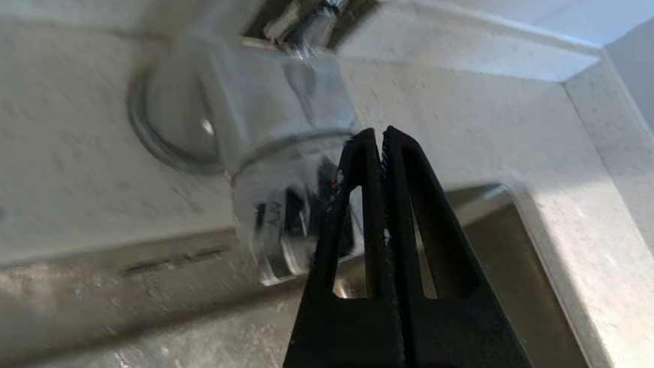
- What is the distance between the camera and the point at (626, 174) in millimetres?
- ~377 millimetres
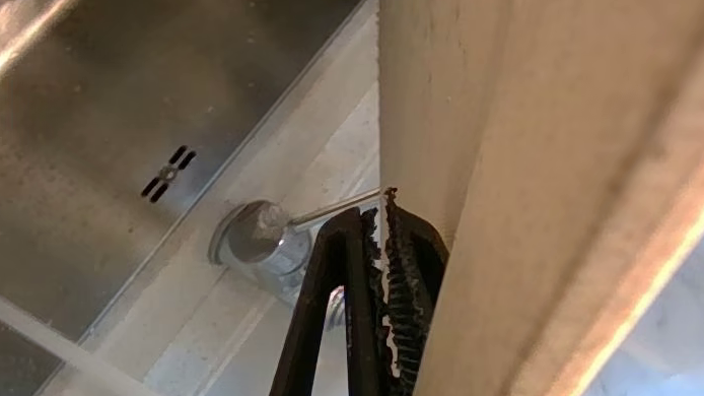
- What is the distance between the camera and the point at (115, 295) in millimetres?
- ~514 millimetres
